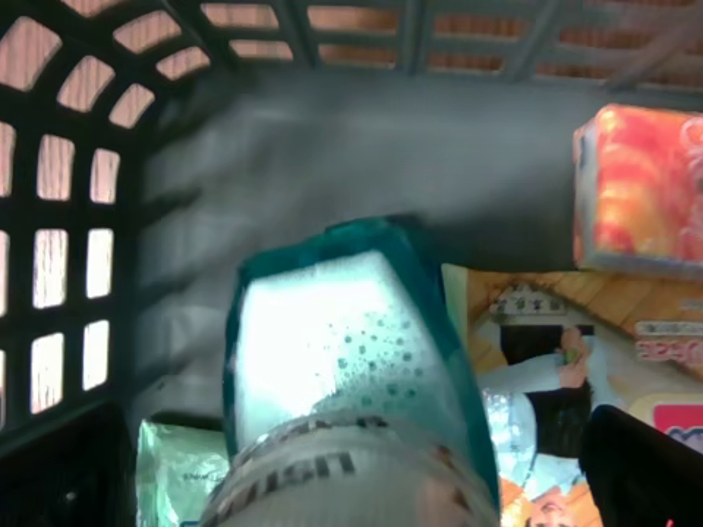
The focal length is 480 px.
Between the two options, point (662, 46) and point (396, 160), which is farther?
point (396, 160)

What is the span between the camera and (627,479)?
3.17 inches

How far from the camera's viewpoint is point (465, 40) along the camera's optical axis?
143mm

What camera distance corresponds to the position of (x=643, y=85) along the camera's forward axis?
0.524 feet

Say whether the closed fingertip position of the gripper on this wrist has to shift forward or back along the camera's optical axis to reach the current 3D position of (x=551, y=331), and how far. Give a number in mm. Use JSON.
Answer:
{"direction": "forward", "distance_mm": 66}

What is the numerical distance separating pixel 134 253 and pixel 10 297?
0.06m

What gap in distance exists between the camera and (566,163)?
180 millimetres

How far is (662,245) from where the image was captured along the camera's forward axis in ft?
0.49

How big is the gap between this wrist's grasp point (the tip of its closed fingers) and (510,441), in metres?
0.09

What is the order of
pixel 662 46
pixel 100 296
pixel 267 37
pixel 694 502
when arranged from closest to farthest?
pixel 694 502 < pixel 662 46 < pixel 267 37 < pixel 100 296

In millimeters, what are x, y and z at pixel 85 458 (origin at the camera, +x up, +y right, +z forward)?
(-35, -48, 84)

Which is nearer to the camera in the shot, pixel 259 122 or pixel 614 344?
pixel 614 344

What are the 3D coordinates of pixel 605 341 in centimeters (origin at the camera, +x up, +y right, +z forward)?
(-2.6, 8.6, 15.9)

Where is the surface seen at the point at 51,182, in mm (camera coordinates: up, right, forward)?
(26, -95, 150)

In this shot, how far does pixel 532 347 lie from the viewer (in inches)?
6.32

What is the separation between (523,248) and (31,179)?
17.1 cm

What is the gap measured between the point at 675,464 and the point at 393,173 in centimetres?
14.0

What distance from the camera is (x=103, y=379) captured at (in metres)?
0.18

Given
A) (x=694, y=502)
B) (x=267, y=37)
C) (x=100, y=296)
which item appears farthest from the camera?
(x=100, y=296)

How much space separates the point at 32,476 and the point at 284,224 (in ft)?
0.44

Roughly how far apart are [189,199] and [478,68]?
12.2 cm

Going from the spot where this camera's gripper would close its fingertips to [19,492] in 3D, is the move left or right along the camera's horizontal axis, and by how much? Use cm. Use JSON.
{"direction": "left", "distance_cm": 4.8}

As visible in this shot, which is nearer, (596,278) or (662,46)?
(662,46)

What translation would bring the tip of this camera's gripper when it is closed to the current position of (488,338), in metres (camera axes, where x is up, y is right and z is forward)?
(0.008, 0.048, 0.068)

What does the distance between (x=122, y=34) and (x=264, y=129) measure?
0.06 m

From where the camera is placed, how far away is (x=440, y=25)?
0.14 metres

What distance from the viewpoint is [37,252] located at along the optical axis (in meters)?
0.15
